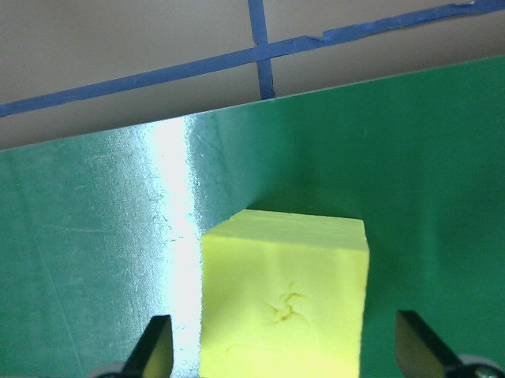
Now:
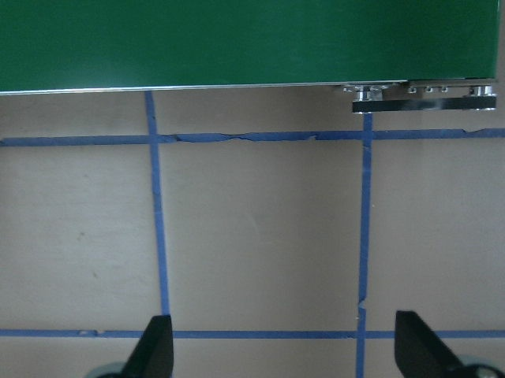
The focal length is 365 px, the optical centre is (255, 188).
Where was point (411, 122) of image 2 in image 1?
out of view
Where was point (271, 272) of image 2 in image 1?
out of view
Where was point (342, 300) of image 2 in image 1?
out of view
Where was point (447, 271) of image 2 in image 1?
out of view
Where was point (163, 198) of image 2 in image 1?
out of view
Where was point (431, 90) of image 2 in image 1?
out of view
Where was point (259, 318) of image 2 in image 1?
out of view
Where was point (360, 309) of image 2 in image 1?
out of view
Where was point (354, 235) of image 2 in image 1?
out of view
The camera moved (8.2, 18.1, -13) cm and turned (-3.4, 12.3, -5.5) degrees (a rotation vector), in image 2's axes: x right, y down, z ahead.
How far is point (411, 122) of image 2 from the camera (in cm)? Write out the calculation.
In image 1: out of view, so can't triangulate
Depth by eye ~ 40.0 cm
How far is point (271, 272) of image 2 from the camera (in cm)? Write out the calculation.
In image 1: out of view, so can't triangulate
Depth by eye ~ 43.7 cm
